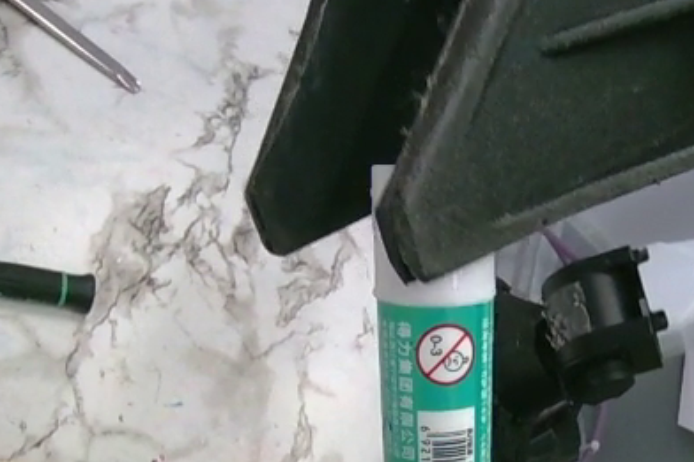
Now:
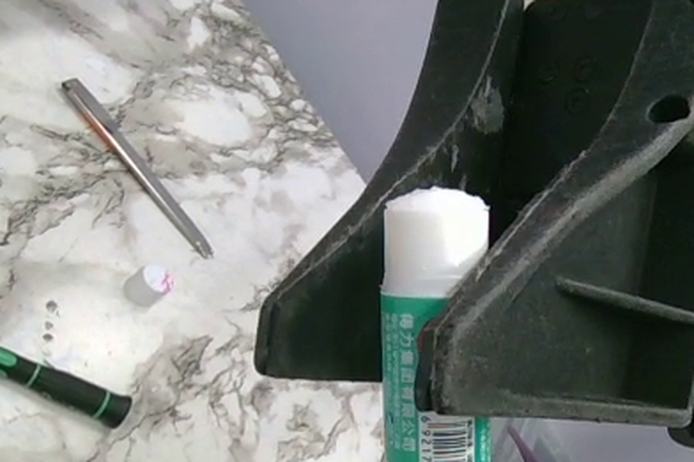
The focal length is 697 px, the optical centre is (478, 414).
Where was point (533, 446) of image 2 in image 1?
[561, 234]
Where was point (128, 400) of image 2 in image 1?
[91, 279]
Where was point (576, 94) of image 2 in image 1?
out of view
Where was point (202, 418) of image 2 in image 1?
[184, 280]
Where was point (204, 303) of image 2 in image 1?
[148, 148]
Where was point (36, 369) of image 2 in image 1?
out of view
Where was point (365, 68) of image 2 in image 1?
out of view
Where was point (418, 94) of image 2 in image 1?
out of view
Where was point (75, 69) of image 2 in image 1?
out of view
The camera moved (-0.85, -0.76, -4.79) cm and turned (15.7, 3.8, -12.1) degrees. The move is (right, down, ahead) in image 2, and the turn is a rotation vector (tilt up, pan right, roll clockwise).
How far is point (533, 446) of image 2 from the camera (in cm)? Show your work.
Same point in image 1: (561, 234)
Lens distortion: small
Without the rotation = (561, 234) rotated by (-15.7, -3.8, 12.1) degrees = (528, 444)
Parallax in x = 528 - 533 = -5 px, too small to triangulate
Depth by eye ≈ 78.7 cm
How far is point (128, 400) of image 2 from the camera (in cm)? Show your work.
Same point in image 1: (91, 279)
Lens distortion: small
Without the rotation = (91, 279) rotated by (-15.7, -3.8, 12.1) degrees = (59, 386)
Parallax in x = 59 - 128 = -69 px
Pixels from centre = 59 - 478 = -419 px
Depth = (focal length × move right - pixels from centre × move ahead) / parallax = (697 × (-0.85) - (-419) × (-4.79)) / (-69) = (-592.45 - 2007.01) / (-69) = -2599.46 / (-69) = 37.7 cm
